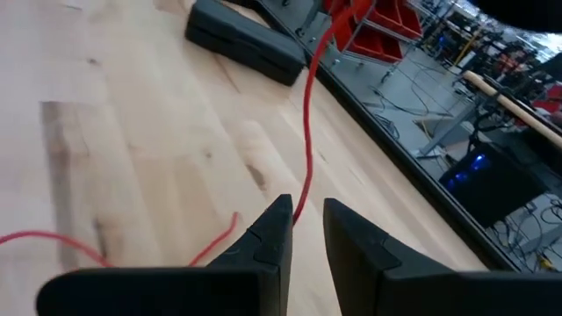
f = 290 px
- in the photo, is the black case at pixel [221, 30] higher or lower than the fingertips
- higher
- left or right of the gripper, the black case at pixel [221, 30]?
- left
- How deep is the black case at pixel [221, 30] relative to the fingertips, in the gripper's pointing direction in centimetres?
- 28.3 cm
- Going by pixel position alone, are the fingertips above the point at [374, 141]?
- no
